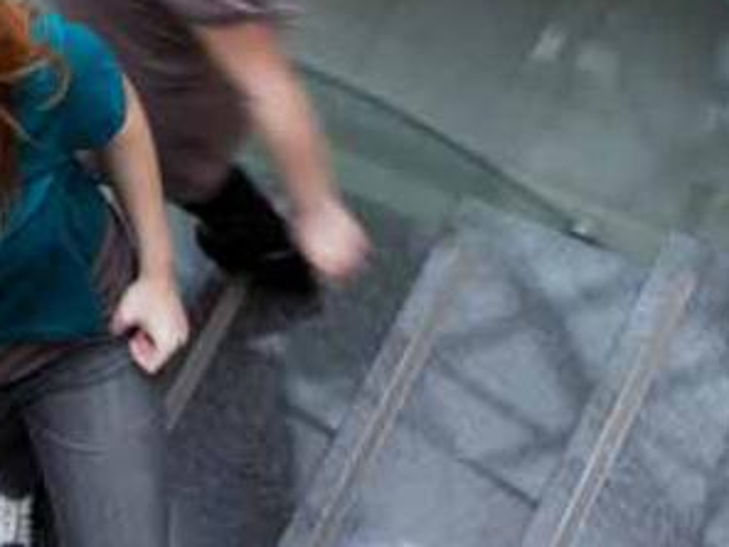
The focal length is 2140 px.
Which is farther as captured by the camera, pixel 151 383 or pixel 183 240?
pixel 183 240

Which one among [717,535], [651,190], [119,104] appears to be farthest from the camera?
[651,190]

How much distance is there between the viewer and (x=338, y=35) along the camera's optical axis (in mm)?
4477

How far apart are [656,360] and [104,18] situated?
1139 mm

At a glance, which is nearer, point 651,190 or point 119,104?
point 119,104

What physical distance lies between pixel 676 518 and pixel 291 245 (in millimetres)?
760

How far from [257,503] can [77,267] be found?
806 mm

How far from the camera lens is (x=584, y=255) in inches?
142

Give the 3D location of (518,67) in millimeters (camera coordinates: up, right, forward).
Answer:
(429, 319, 4510)

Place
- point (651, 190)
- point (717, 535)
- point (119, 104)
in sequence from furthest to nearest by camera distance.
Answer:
point (651, 190) → point (717, 535) → point (119, 104)

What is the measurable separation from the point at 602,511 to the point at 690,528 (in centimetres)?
13

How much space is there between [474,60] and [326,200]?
67.7 inches

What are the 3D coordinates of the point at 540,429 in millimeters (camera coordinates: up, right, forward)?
(-248, 278, 3427)

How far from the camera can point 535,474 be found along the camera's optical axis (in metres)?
3.40

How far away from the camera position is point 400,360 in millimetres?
3490

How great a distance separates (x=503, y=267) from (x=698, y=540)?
1.94ft

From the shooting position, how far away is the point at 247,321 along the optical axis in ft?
11.7

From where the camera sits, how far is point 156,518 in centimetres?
293

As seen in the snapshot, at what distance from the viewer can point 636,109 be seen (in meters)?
4.45

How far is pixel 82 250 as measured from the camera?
9.01 ft

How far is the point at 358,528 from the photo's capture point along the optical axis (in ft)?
10.9

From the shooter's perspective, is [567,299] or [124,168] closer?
[124,168]

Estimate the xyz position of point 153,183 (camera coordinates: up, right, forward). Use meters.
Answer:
(0.11, -0.27, 2.72)
